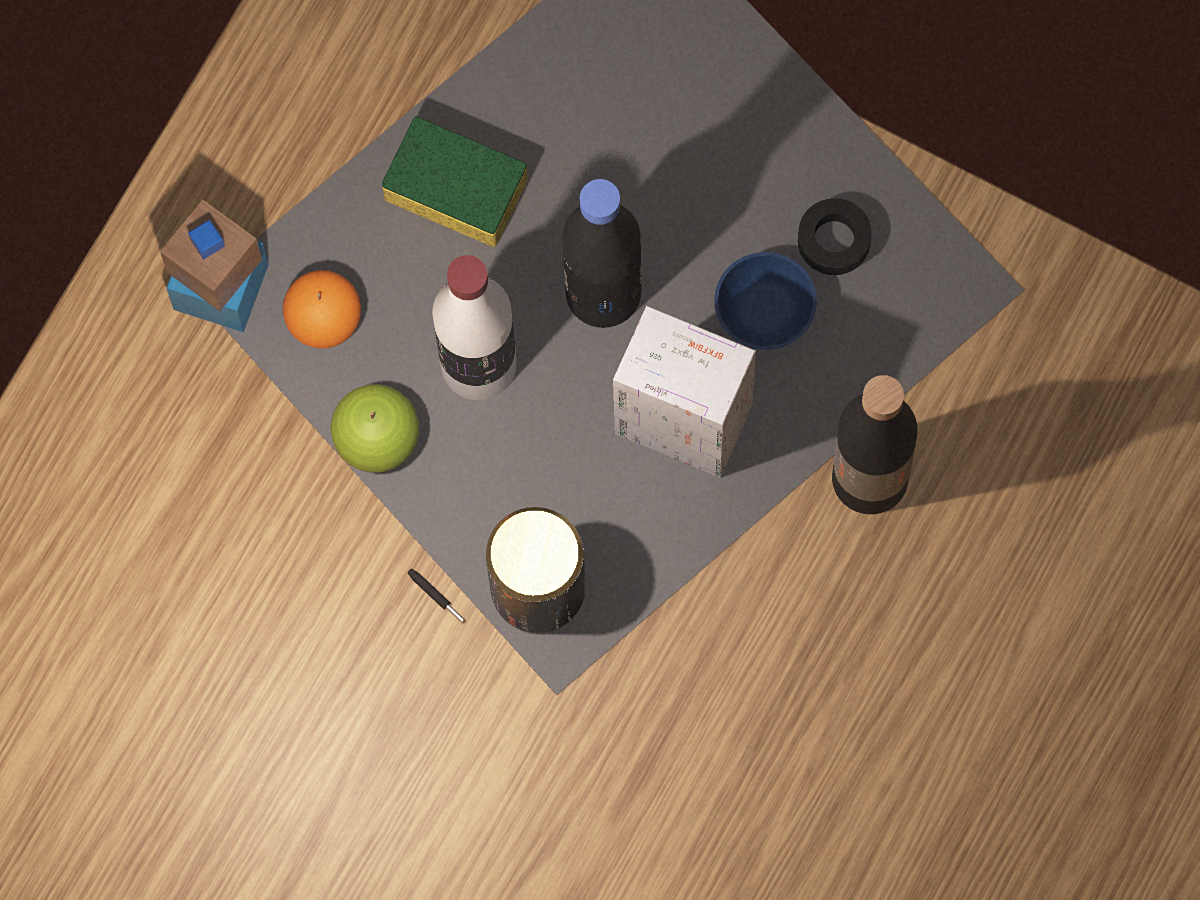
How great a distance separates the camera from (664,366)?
11.764 ft

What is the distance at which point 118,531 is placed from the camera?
3.715 metres

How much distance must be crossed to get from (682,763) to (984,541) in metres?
0.294

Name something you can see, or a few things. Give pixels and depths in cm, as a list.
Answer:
- plug (433, 593): 369.0 cm

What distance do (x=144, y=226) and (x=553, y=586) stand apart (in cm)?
47.5

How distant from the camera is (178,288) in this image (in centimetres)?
370.5

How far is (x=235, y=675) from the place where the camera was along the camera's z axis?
144.99 inches

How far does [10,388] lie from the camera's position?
3.747m

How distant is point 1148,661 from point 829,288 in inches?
15.29

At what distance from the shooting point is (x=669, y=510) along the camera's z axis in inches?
146.17

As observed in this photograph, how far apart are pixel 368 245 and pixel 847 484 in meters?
0.436

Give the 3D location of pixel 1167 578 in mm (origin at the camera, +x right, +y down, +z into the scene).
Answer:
(441, 100, 3694)

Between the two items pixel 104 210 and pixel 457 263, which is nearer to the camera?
pixel 457 263

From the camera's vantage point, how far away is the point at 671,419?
3.620 metres

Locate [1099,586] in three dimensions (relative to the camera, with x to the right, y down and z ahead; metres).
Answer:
(0.388, 0.106, 3.693)

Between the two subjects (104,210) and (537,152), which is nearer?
(537,152)

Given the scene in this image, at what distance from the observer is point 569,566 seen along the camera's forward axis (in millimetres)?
3588

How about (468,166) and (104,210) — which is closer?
(468,166)
